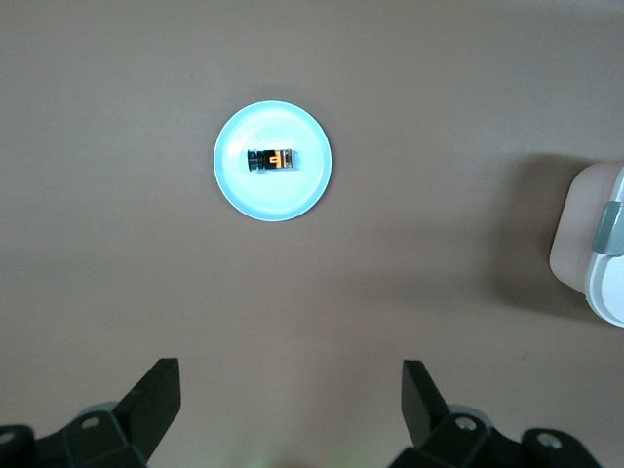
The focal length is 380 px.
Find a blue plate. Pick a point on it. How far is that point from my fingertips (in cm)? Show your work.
Where the fingertips would meet: pixel (291, 381), depth ≈ 16.4 cm
Blue plate: pixel (278, 194), depth ≈ 60.6 cm
Forward = object depth − fingertip depth = 60.6 − 16.4 = 44.2 cm
Right of the fingertips ≈ -4.8 cm
Down from the fingertips ≈ -13.2 cm
Distance = √(forward² + right² + down²) = √(44.2² + (-4.8)² + (-13.2)²) = 46.4 cm
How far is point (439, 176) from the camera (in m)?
0.596
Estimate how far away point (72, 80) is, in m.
0.595
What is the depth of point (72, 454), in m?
0.092
